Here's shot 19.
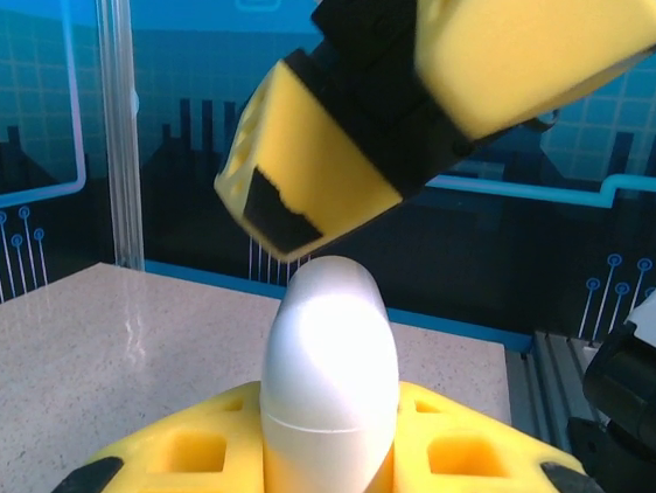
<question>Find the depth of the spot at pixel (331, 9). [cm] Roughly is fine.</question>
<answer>14 centimetres</answer>
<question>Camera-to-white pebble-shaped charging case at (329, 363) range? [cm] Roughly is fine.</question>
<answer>6 centimetres</answer>
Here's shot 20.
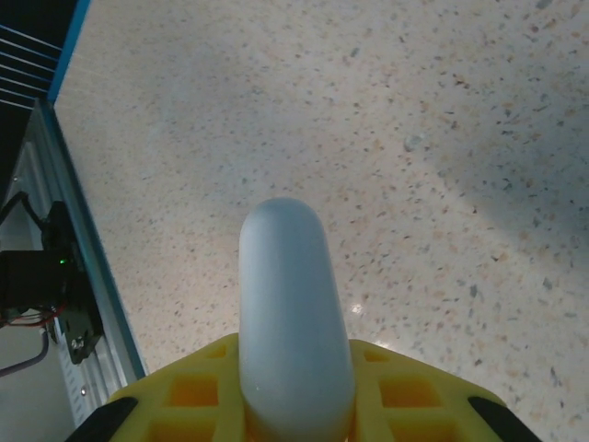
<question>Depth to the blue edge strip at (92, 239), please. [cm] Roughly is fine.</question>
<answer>40 centimetres</answer>
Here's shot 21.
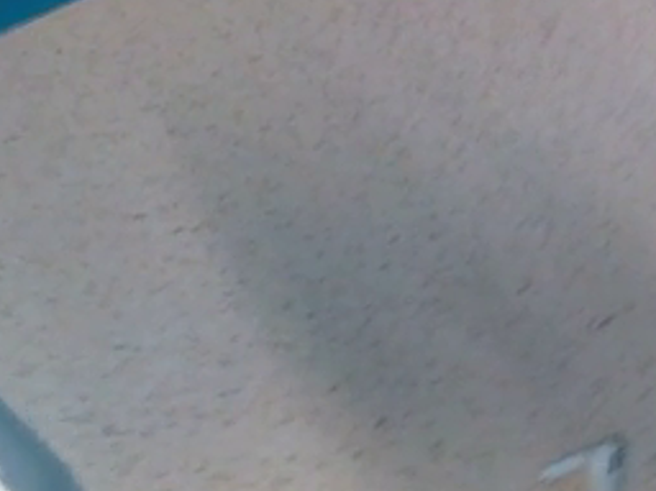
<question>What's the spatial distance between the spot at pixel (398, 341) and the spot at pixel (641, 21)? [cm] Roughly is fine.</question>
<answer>23 centimetres</answer>
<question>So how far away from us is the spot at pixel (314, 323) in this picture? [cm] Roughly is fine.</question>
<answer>47 centimetres</answer>
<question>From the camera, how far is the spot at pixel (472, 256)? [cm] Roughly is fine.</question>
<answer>47 centimetres</answer>
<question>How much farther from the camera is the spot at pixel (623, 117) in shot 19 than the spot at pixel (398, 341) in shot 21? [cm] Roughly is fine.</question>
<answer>13 centimetres</answer>
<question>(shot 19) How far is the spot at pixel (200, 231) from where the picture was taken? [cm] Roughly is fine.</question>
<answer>83 centimetres</answer>
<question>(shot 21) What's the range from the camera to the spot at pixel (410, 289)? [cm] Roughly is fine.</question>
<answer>46 centimetres</answer>
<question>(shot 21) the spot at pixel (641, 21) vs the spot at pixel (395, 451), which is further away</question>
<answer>The spot at pixel (641, 21)</answer>
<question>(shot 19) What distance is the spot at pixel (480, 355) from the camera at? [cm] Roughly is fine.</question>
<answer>60 centimetres</answer>
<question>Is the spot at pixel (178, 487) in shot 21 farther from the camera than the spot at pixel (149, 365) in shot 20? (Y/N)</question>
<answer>Y</answer>
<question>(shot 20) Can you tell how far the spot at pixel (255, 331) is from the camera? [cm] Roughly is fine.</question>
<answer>7 centimetres</answer>
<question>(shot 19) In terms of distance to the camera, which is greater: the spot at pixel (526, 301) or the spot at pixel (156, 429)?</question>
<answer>The spot at pixel (526, 301)</answer>
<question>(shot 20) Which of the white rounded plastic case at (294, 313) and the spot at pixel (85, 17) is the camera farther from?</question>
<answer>The spot at pixel (85, 17)</answer>
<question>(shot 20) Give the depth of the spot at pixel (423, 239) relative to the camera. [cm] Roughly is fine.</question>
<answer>17 centimetres</answer>
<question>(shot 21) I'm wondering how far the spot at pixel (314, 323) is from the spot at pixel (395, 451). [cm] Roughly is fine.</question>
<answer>8 centimetres</answer>
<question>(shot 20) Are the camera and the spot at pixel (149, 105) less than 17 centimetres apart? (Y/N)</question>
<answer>N</answer>
